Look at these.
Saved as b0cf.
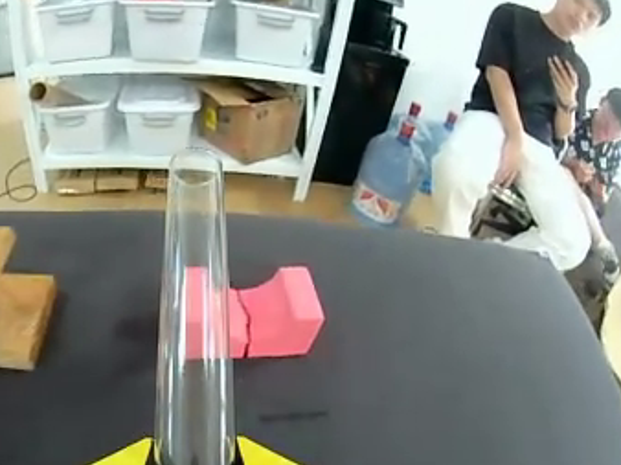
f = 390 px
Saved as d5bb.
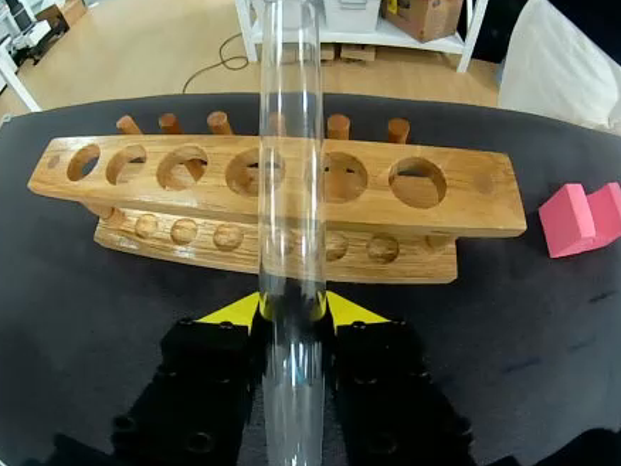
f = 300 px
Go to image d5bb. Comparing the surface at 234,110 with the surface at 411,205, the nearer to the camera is the surface at 411,205.
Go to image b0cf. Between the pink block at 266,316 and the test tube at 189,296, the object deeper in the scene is the pink block.
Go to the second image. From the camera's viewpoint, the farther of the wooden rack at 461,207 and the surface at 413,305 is the surface at 413,305.
